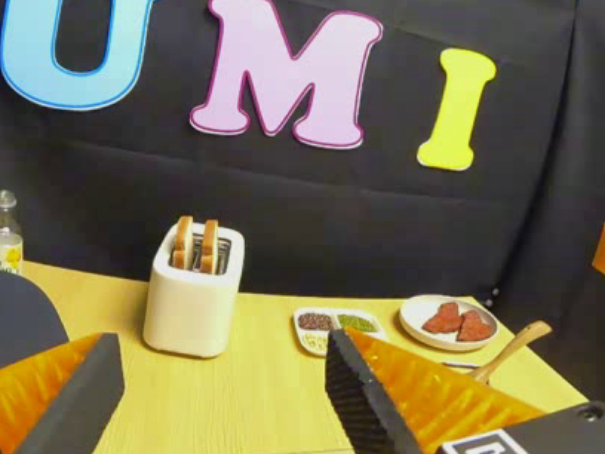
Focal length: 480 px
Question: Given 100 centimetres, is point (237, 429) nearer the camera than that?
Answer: Yes.

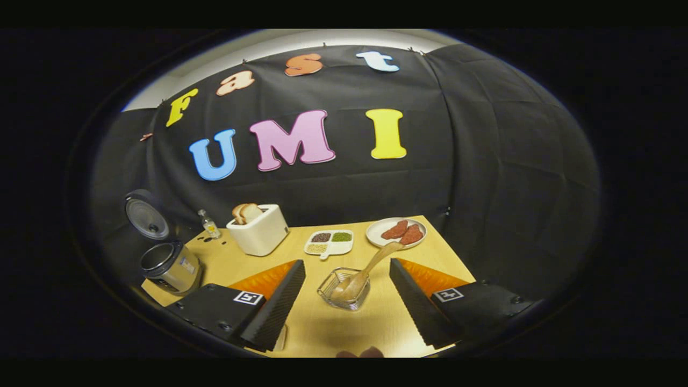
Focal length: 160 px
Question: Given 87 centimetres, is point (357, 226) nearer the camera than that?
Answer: Yes.

